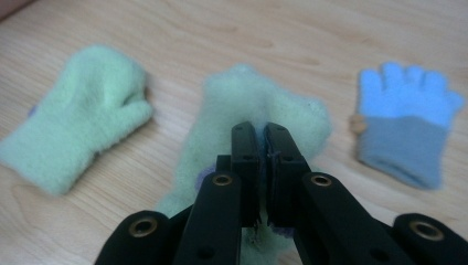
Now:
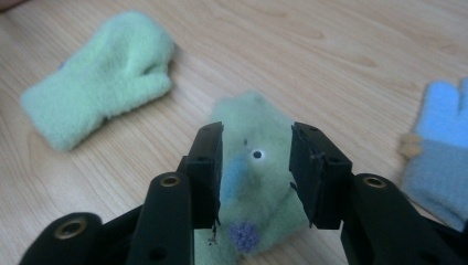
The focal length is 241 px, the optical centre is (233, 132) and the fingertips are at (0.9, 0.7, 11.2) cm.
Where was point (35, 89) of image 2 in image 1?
[12, 140]
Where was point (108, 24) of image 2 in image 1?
[74, 62]
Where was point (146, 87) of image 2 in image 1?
[130, 117]
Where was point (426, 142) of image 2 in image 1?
[368, 119]
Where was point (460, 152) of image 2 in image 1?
[392, 122]
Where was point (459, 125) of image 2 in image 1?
[387, 101]
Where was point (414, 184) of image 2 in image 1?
[367, 153]
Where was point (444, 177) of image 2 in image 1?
[385, 142]
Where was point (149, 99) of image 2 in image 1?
[135, 127]
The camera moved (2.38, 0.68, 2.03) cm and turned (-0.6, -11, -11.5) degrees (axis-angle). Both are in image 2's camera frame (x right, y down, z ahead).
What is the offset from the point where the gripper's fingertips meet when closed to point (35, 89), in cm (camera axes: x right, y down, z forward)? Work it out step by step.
Match in image 1: (12, 140)
Lens distortion: small
With the camera's turn undone = (12, 140) rotated by (0.6, 11, 11.5) degrees = (87, 103)
Disparity in x = 87 - 35 = 52 px
Pixels from centre = 87 - 233 = -146 px
Depth = (focal length × move right - pixels from centre × move ahead) / disparity = (241 × 2.38 - (-146) × 2.03) / 52 = (573.58 - (-296.38)) / 52 = 869.96 / 52 = 16.7 cm
Right of the camera ≈ -13.9 cm
Down from the camera ≈ -3.0 cm
From the fingertips = (right, down, depth) - fingertips = (-13.9, -3.0, 16.7) - (0.9, 0.7, 11.2) = (-14.8, -3.7, 5.5) cm
Between the fingers? no
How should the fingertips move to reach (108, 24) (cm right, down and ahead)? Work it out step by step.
Match in image 1: (74, 62)
Lens distortion: small
With the camera's turn undone = (74, 62) rotated by (0.6, 11, 11.5) degrees = (148, 43)
Disparity in x = 148 - 108 = 40 px
Pixels from centre = 148 - 233 = -85 px
Depth = (focal length × move right - pixels from centre × move ahead) / disparity = (241 × 2.38 - (-85) × 2.03) / 40 = (573.58 - (-172.55)) / 40 = 746.13 / 40 = 18.7 cm
Right of the camera = (x - centre x) × depth / focal length = (108 - 233) × 18.7 / 241 = -9.7 cm
Down from the camera = (y - centre y) × depth / focal length = (24 - 132) × 18.7 / 241 = -8.4 cm
From the fingertips = (right, down, depth) - fingertips = (-9.7, -8.4, 18.7) - (0.9, 0.7, 11.2) = (-10.6, -9.1, 7.5) cm
Between the fingers? no
